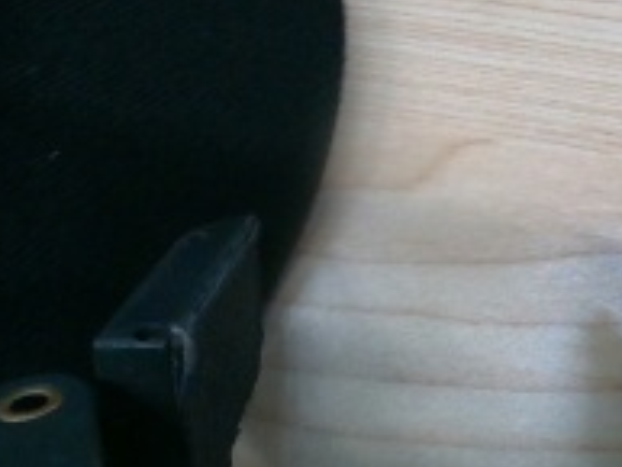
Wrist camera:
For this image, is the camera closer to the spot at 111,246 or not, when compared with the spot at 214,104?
Yes
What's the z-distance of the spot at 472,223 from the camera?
About 5.4 inches from the camera.
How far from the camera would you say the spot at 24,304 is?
The camera is 4.7 inches from the spot at 24,304.
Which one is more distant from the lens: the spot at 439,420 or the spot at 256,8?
Probably the spot at 256,8.
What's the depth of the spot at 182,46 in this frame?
It's about 6.1 inches away.
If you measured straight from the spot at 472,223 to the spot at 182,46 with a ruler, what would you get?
2.9 inches or so.
